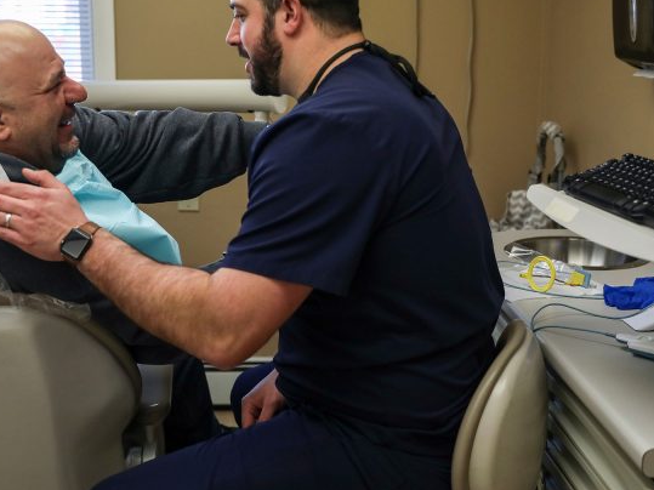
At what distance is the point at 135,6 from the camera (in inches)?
121

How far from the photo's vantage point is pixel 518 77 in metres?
3.21

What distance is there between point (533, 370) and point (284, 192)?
429 mm

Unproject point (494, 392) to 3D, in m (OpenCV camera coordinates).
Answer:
(0.23, 0.20, 1.34)

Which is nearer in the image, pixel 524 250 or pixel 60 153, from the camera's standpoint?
pixel 60 153

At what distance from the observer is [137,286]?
1.35 metres

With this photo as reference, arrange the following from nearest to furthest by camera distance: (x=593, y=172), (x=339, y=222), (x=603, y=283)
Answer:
(x=339, y=222) < (x=593, y=172) < (x=603, y=283)

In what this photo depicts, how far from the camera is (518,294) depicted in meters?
1.79

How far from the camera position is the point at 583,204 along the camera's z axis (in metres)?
1.46

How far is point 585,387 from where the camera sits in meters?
1.36

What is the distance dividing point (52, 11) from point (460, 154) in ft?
6.97

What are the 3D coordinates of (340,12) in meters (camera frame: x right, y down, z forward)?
(0.02, -0.36, 1.51)

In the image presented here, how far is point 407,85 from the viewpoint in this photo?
1.46 m

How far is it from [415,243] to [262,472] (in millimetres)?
385

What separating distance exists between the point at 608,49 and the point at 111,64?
1.52m

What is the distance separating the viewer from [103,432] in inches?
57.4

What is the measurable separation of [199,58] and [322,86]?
5.79ft

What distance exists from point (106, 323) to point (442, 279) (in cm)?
53

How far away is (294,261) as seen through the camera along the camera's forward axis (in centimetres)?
127

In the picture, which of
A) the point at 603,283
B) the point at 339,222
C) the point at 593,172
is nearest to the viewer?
the point at 339,222

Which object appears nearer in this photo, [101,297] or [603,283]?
[101,297]

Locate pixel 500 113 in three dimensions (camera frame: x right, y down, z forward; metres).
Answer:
(0.57, -0.43, 3.23)
